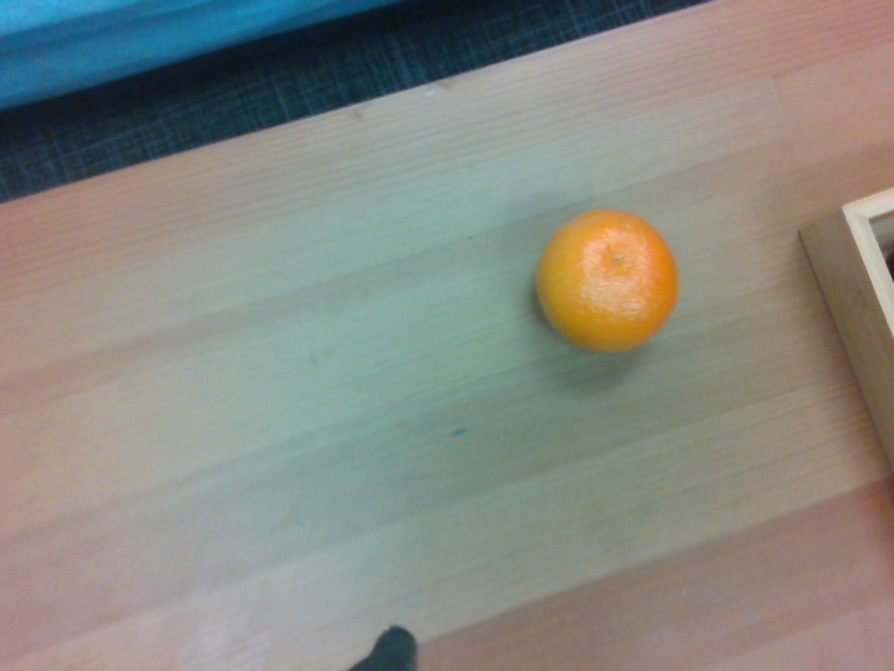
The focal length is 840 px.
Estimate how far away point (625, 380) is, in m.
0.34
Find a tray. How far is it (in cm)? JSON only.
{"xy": [859, 294], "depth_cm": 31.7}
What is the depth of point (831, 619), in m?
0.33
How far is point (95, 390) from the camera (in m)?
0.33
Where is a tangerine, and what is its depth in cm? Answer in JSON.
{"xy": [605, 280], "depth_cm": 30.2}
